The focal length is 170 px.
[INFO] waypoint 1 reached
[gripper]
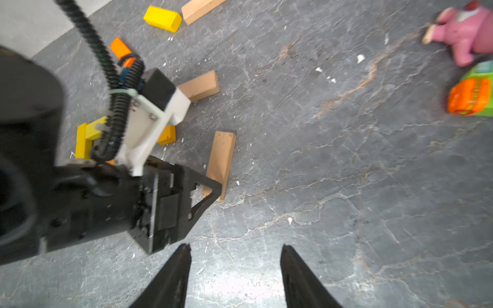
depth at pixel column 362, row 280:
0.179 meters.
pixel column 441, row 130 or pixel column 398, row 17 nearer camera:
Pixel column 441, row 130.
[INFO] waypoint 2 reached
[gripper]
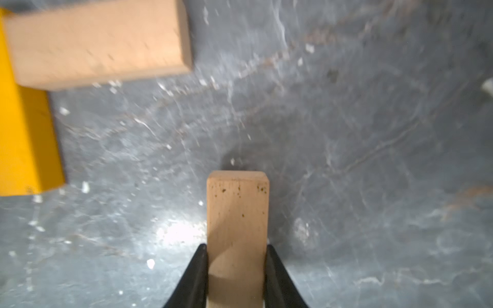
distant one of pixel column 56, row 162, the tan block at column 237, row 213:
Pixel column 56, row 162.
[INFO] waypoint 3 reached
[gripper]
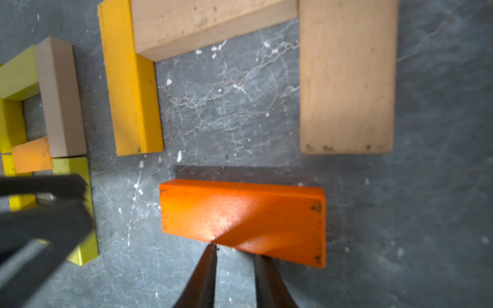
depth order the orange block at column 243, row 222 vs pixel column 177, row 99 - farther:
Pixel column 177, row 99.
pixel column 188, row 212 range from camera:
0.094 meters.
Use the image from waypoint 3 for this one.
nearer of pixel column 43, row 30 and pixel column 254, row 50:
Pixel column 254, row 50.
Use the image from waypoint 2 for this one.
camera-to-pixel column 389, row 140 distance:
0.091 meters.
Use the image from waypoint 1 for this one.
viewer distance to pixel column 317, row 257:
0.196 meters.
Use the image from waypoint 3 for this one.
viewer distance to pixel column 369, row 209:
0.075 meters.
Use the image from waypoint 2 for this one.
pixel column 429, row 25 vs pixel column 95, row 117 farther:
Pixel column 95, row 117.
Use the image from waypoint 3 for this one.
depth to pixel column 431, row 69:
0.063 meters.
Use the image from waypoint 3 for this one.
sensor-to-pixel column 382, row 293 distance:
0.076 meters.
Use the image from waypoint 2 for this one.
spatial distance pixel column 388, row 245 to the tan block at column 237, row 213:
0.093 meters.
